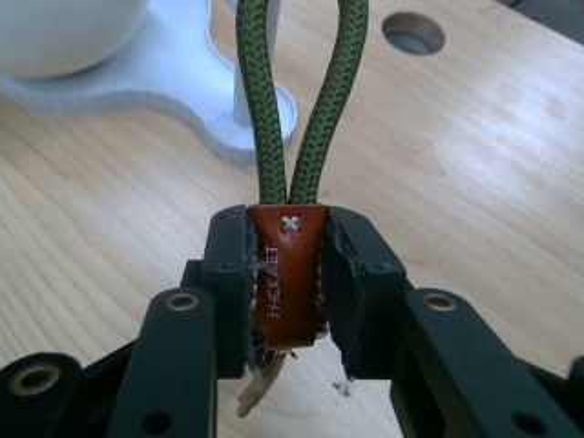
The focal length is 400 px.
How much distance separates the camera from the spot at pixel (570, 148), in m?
0.281 meters
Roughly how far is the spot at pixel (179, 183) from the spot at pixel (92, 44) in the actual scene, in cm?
8.6 centimeters
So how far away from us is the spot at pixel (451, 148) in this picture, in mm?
267 millimeters
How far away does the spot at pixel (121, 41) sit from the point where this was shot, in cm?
21.5 centimeters
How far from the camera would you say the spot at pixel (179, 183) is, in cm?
22.7 centimeters
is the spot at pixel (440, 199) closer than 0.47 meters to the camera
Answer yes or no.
yes
